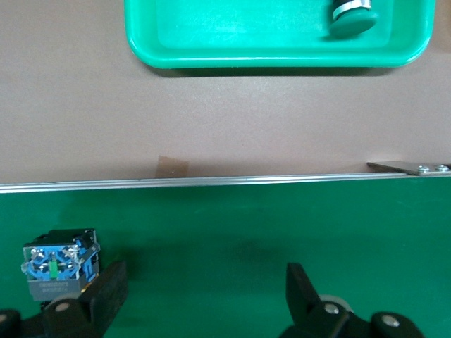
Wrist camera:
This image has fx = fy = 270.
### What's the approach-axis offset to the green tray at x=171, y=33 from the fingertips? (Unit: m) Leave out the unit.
0.099

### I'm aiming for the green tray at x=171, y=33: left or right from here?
left

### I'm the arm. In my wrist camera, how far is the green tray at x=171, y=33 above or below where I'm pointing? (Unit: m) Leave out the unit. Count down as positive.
-0.172

